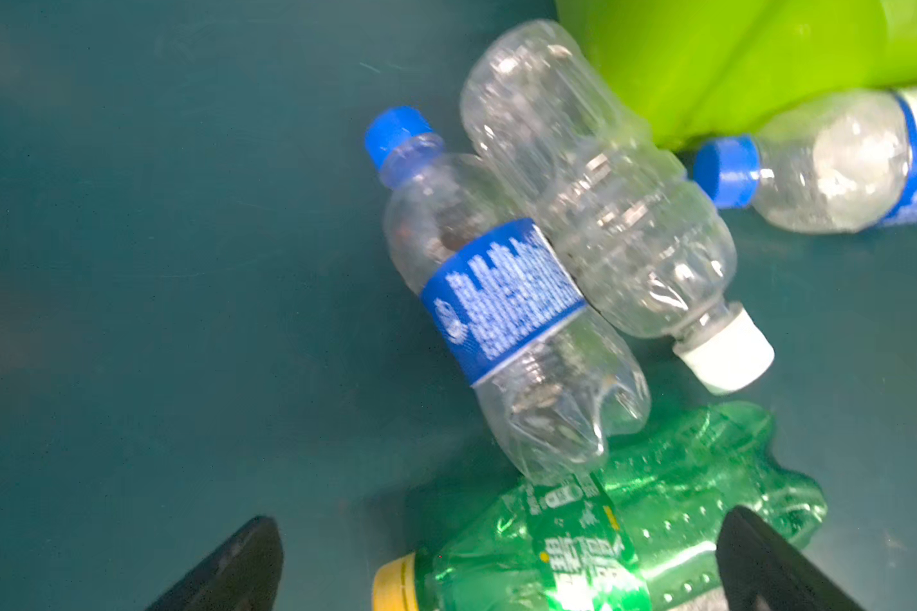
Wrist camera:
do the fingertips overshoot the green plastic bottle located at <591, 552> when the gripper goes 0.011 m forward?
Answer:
no
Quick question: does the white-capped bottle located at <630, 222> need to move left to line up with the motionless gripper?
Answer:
yes
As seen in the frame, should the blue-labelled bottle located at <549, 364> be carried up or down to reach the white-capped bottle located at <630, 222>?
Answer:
up
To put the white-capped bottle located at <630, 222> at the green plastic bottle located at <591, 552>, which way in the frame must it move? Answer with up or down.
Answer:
down
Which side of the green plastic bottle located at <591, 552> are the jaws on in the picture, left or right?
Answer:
left
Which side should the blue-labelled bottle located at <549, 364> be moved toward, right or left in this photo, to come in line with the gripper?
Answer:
left
